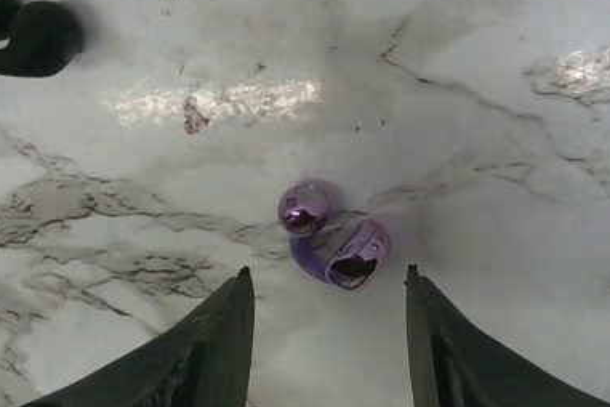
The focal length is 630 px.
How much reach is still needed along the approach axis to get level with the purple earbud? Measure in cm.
1.0 cm
